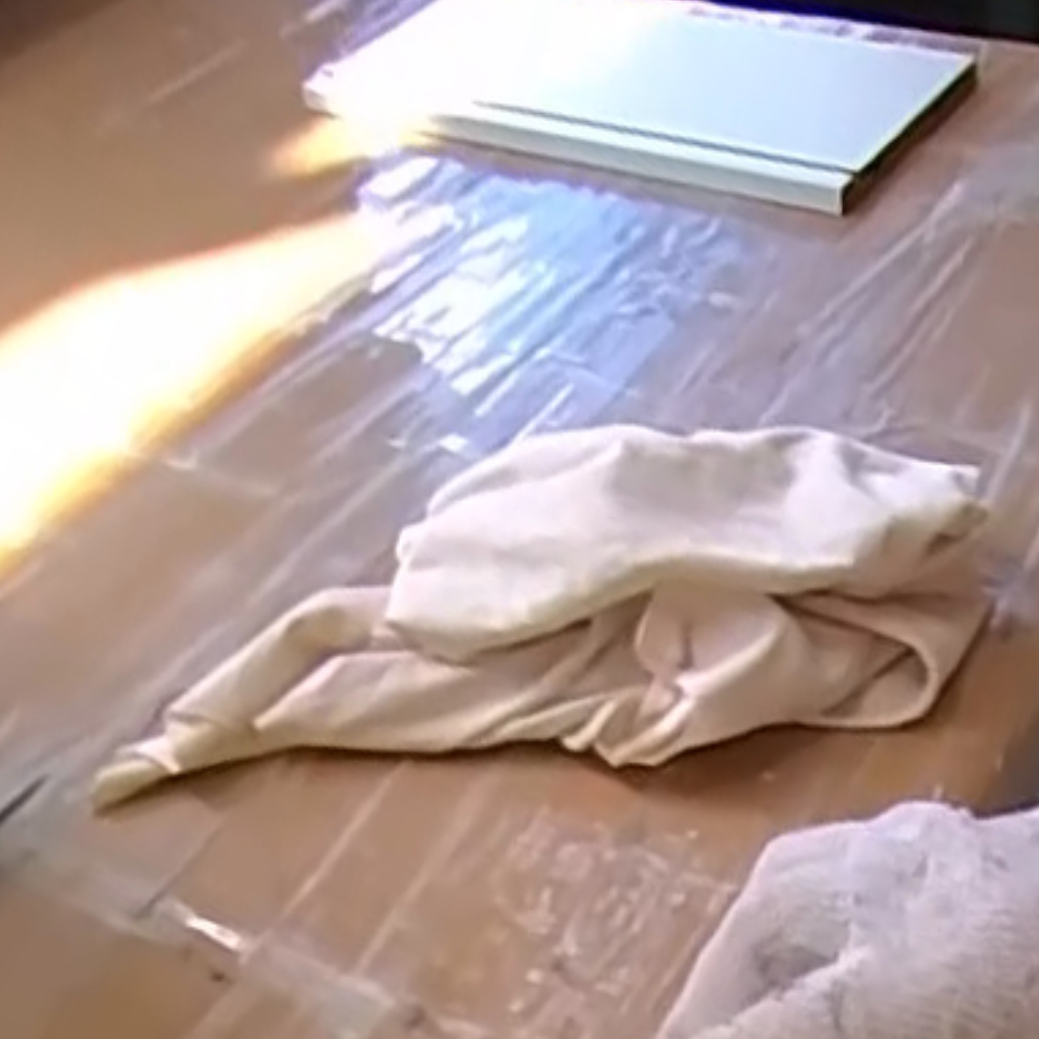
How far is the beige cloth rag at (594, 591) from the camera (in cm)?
47.8
